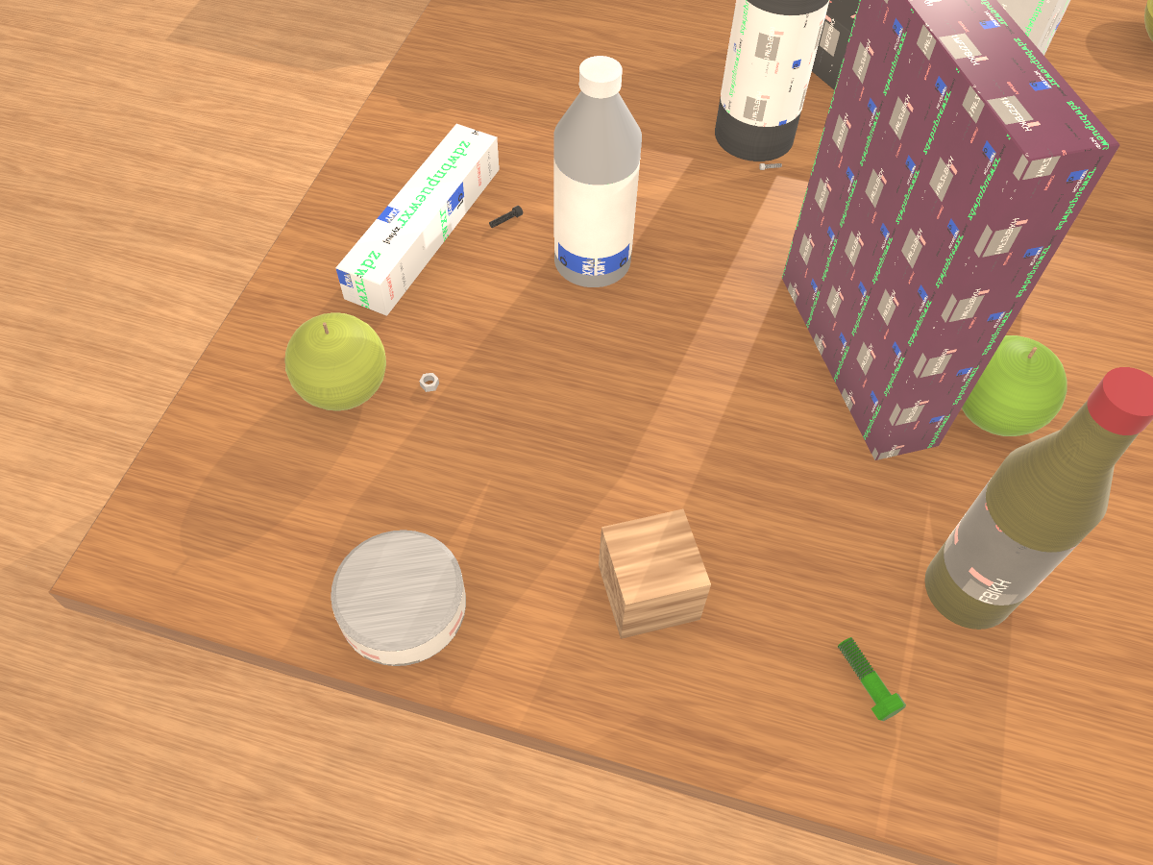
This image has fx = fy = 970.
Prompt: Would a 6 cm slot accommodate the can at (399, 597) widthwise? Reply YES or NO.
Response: NO

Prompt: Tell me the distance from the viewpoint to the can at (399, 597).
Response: 62.2 cm

